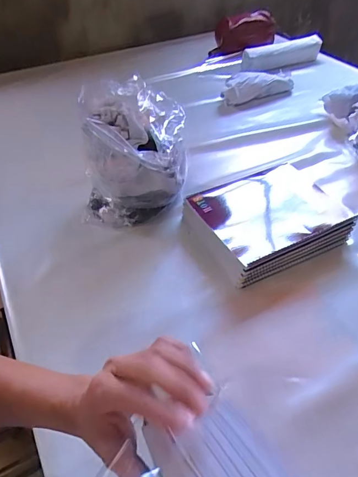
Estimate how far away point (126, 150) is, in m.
0.613
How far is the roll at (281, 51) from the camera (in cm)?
124.5
